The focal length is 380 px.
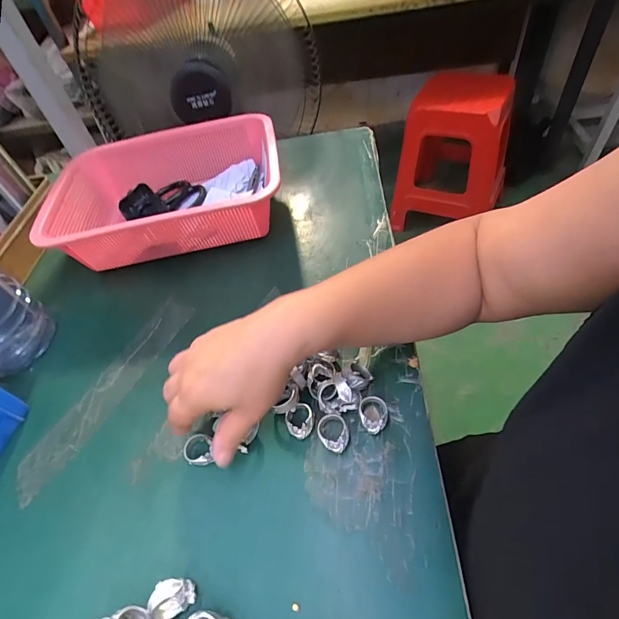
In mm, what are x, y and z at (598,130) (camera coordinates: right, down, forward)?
(1266, -784, 1652)

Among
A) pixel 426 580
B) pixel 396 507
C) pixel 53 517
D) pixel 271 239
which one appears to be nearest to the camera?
pixel 426 580

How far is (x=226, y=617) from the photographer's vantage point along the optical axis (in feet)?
0.829

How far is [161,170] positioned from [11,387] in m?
0.353

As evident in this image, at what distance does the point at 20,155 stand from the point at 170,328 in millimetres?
1799

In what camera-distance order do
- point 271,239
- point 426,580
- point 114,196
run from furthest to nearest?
point 114,196 → point 271,239 → point 426,580

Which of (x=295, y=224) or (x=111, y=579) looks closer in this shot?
(x=111, y=579)

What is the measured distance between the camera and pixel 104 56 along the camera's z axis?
605 mm

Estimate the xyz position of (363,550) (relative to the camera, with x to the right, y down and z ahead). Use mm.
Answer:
(38, 169, 264)

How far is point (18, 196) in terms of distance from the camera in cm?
54.6

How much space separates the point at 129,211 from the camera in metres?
0.520

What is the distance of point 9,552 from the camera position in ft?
0.994

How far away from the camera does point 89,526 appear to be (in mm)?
308

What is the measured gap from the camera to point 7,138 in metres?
1.578

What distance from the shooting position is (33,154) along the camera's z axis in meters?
1.667

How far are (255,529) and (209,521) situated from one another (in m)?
0.038

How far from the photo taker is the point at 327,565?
0.263m

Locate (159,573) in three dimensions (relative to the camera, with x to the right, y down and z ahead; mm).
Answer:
(-110, 193, 275)

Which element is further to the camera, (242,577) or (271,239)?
(271,239)

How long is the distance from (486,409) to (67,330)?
100.8 centimetres

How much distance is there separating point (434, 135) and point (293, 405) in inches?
45.40

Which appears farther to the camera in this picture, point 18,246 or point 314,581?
point 18,246

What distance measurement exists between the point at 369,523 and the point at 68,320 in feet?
1.345
